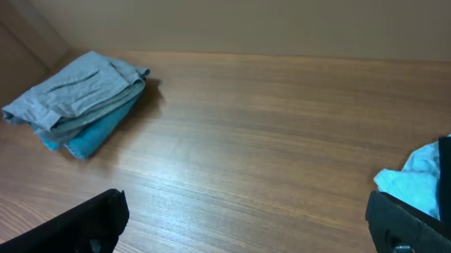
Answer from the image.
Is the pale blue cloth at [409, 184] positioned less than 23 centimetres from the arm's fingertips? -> no
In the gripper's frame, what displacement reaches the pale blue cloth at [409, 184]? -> 24.5 centimetres to the right, 20.0 centimetres down, 23.9 centimetres forward
